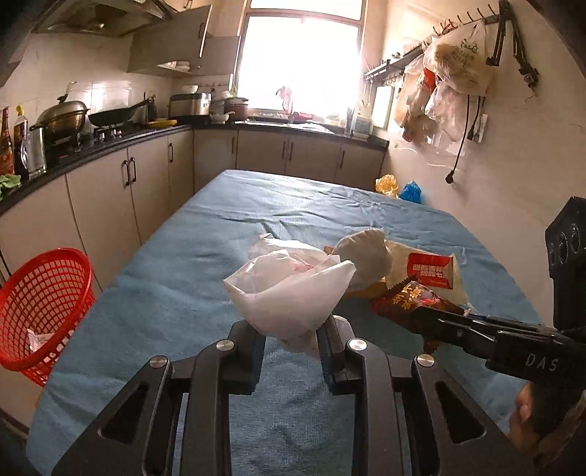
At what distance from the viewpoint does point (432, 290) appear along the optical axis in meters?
0.208

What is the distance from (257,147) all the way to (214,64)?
1112 millimetres

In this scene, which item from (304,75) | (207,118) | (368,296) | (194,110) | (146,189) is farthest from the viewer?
(304,75)

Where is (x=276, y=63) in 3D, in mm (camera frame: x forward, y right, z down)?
(1600, -141, -1680)

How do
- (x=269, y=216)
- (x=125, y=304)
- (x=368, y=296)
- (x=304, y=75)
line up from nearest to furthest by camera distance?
1. (x=125, y=304)
2. (x=368, y=296)
3. (x=269, y=216)
4. (x=304, y=75)

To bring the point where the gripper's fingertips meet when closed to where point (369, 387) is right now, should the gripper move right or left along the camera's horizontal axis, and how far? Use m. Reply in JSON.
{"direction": "right", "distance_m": 0.024}

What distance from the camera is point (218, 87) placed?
5.432 feet

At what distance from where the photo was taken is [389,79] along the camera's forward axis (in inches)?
50.12

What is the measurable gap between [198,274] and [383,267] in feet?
0.625

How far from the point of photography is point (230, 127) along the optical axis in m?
1.416

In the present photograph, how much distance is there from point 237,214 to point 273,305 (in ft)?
0.982

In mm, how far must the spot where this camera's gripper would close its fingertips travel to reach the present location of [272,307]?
52

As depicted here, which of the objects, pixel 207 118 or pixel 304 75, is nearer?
pixel 207 118

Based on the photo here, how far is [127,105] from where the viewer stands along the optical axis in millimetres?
1114

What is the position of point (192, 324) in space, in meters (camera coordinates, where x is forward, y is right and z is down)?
(0.173, -0.087, 0.071)

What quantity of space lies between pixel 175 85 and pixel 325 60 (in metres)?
1.467

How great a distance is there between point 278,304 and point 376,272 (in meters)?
0.147

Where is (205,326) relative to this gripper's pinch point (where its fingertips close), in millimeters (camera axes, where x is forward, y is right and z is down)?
(44, -74, 37)

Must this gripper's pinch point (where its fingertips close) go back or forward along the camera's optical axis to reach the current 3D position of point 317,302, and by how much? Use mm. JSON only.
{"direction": "back", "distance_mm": 44}

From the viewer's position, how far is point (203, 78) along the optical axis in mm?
1595

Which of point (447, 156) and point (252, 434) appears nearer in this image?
point (252, 434)

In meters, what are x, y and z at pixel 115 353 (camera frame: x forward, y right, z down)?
(0.125, -0.143, 0.090)

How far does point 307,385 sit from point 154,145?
51.93 inches

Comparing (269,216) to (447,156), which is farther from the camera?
(447,156)

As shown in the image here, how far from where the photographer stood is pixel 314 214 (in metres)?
0.405

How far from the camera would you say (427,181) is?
0.909 meters

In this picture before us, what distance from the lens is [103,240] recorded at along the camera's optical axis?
2.391 ft
